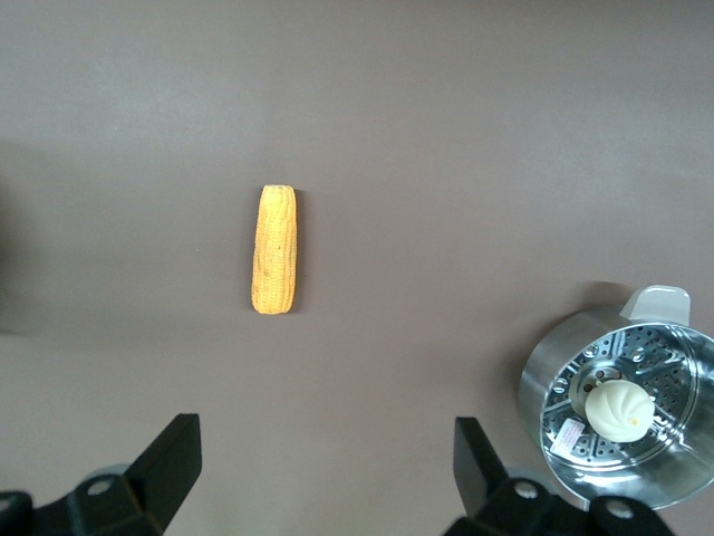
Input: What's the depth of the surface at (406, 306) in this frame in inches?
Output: The depth at the surface at (406, 306) is 21.8 inches.
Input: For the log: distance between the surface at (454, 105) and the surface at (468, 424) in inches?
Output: Between the surface at (454, 105) and the surface at (468, 424), the distance is 17.7 inches.
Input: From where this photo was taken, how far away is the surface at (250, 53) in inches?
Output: Measured from the camera, the surface at (250, 53) is 19.8 inches away.
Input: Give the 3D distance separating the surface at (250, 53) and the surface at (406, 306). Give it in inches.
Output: A straight line from the surface at (250, 53) to the surface at (406, 306) would be 14.1 inches long.
